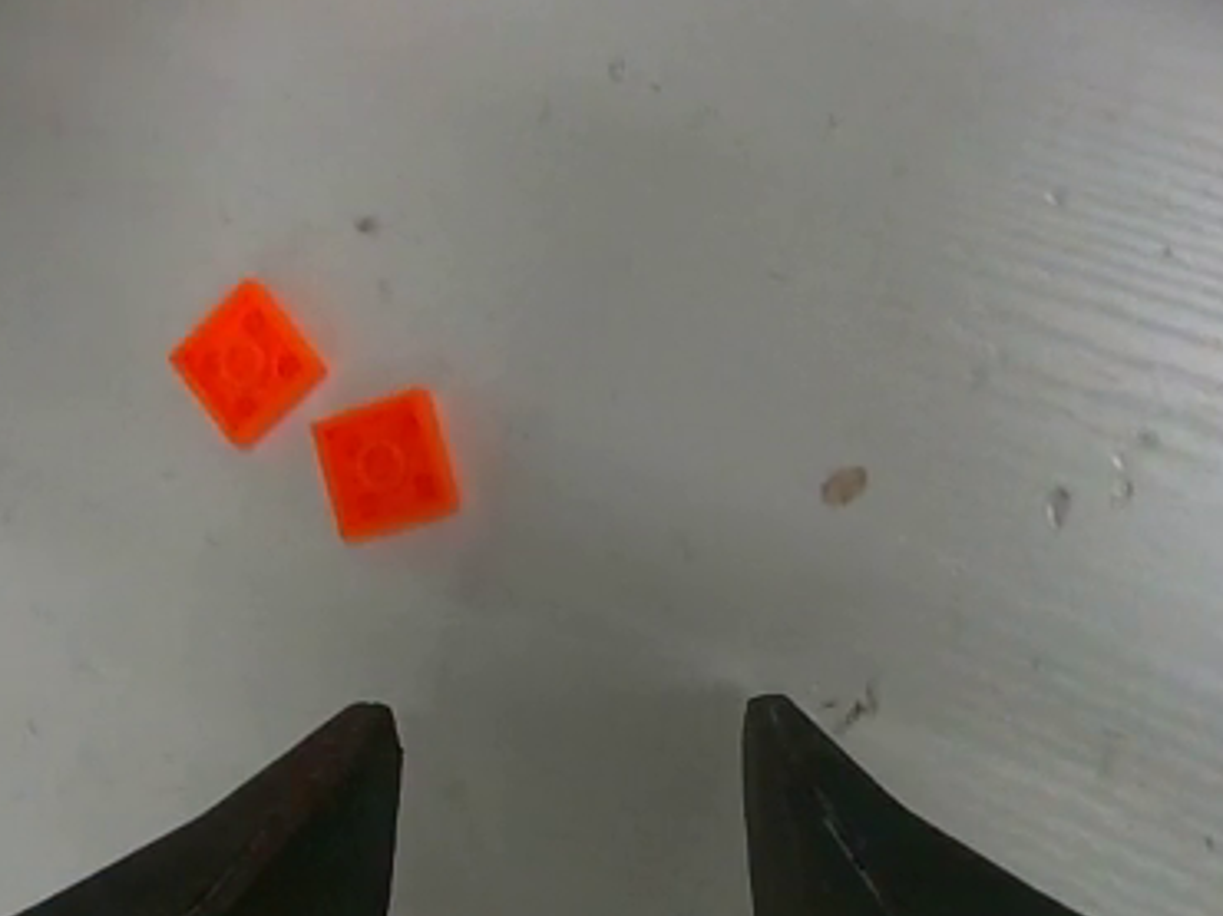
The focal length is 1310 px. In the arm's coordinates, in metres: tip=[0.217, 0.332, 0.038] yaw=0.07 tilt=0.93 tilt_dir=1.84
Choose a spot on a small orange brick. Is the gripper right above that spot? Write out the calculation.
Small orange brick: at (385, 458)
Going straight down, the gripper lands at: (604, 715)
Offset right in the picture ≈ -0.028 m
Offset up in the picture ≈ 0.033 m
Picture right, in the arm's axes = (cos(yaw), sin(yaw)) = (cos(0.07), sin(0.07)) = (0.998, 0.070)
Picture up, in the arm's axes = (-sin(yaw), cos(yaw)) = (-0.070, 0.998)
Move = offset right × picture right + offset up × picture up = -0.028 × (0.998, 0.070) + 0.033 × (-0.070, 0.998) = (-0.030, 0.031) m
New position = tip + move = (0.217, 0.332) + (-0.030, 0.031) = (0.187, 0.363) m
Distance to move = √((-0.030)² + 0.031²) = 0.043 m
Lined up (within 0.02 m)? 0.043 ≥ 0.02, so no
